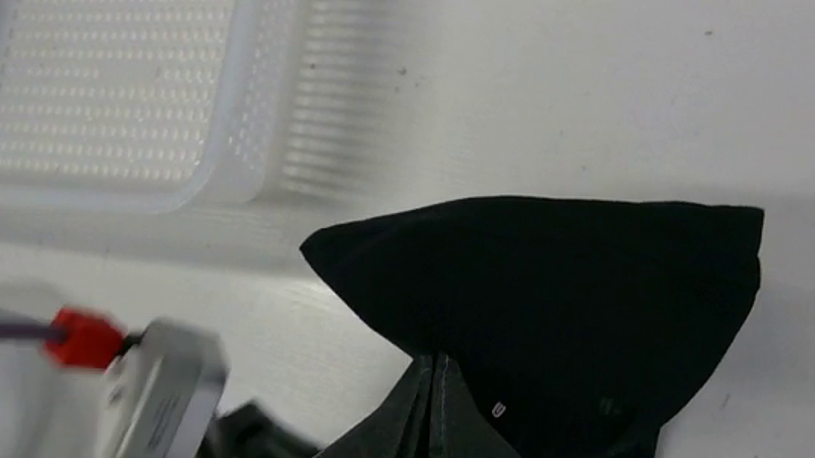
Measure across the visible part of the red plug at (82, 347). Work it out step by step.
True span ≈ 1.9 cm
Edge pixels: (75, 367), (94, 314)
Apparent span = √((94 - 75)² + (367 - 314)²) = 56 px
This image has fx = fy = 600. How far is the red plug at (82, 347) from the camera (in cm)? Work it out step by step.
Depth = focal length · true span / apparent span = 600 · 1.9 / 56 = 20.4 cm
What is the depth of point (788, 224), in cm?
34.2
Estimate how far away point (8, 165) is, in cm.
47.8
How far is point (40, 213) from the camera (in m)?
0.465
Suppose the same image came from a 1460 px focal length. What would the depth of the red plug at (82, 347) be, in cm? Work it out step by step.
Depth = focal length · true span / apparent span = 1460 · 1.9 / 56 = 49.5 cm
